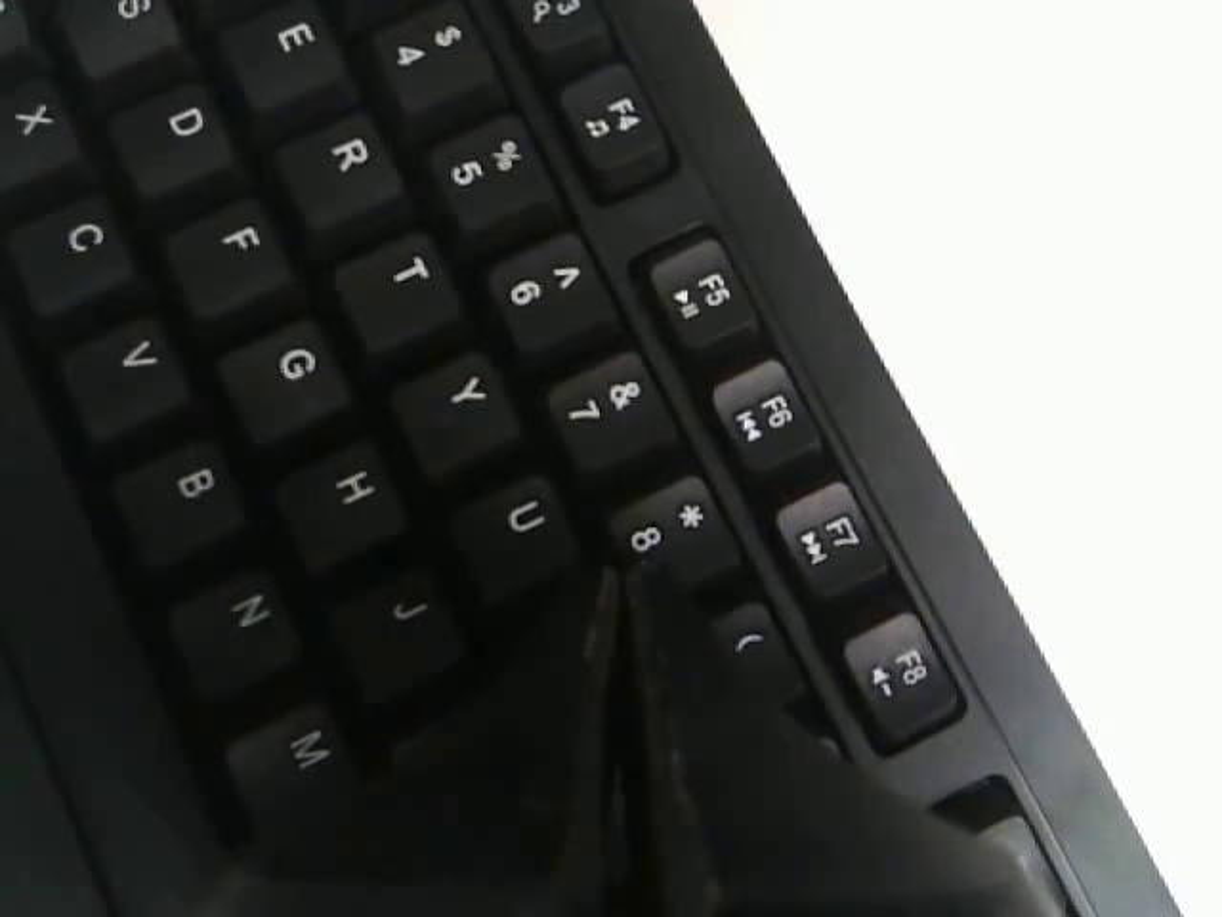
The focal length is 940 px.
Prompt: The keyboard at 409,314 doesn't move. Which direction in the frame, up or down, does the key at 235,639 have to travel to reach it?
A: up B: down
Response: A: up

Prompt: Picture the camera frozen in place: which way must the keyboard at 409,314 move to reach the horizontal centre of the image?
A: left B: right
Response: B: right

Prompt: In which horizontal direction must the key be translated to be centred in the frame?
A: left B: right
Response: B: right

